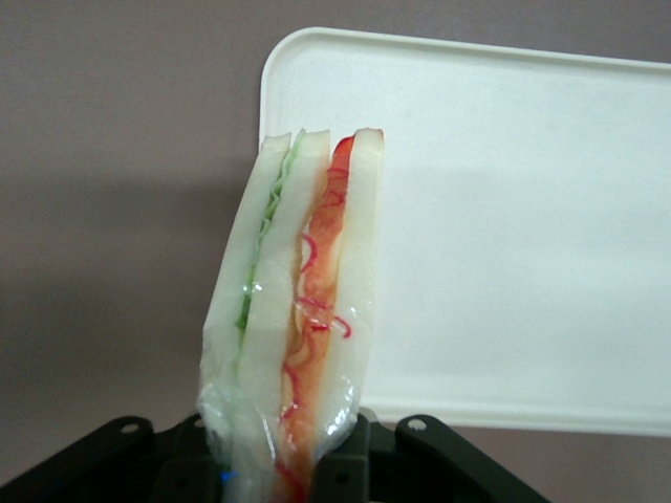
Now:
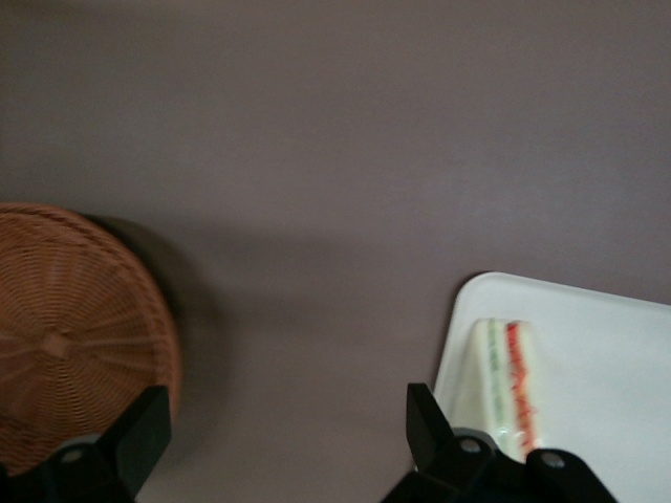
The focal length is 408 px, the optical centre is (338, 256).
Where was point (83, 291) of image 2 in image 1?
out of view
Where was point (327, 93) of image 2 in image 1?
out of view
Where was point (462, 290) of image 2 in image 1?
[265, 72]
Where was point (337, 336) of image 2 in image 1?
[97, 180]
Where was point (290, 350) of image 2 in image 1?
[34, 211]
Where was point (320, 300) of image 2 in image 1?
[55, 123]
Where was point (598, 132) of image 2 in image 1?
out of view
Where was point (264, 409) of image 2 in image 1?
[22, 304]
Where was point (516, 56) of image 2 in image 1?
out of view
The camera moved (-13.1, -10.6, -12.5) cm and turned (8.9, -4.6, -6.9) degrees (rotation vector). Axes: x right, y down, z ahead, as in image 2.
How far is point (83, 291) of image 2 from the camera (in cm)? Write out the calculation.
Same point in image 1: out of view, so can't triangulate
Estimated depth ≈ 40.9 cm
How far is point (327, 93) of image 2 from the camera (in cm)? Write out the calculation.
Same point in image 1: out of view, so can't triangulate
Estimated depth ≈ 38.2 cm
